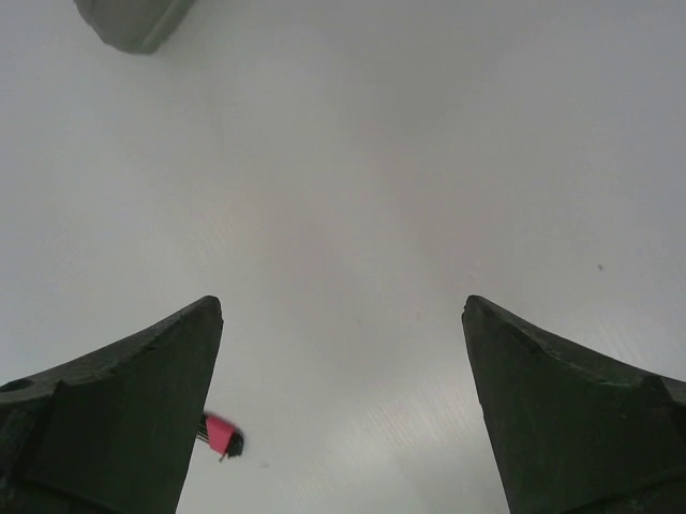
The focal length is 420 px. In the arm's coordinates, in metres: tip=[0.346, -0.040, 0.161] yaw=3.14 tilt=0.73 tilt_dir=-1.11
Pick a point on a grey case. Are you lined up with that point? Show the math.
Grey case: at (134, 21)
Going straight down, the gripper lands at: (424, 228)
Error right in the image ≈ -0.210 m
Error up in the image ≈ 0.141 m
Image right, in the arm's axes = (cos(yaw), sin(yaw)) = (cos(3.14), sin(3.14)) = (-1.000, 0.002)
Image up, in the arm's axes = (-sin(yaw), cos(yaw)) = (-0.002, -1.000)
Move = error right × image right + error up × image up = -0.210 × (-1.000, 0.002) + 0.141 × (-0.002, -1.000) = (0.210, -0.141) m
Target = tip + move = (0.346, -0.040) + (0.210, -0.141) = (0.556, -0.181) m
Distance to move = √(0.210² + (-0.141)²) = 0.253 m
Lined up (within 0.02 m)? 0.253 ≥ 0.02, so no
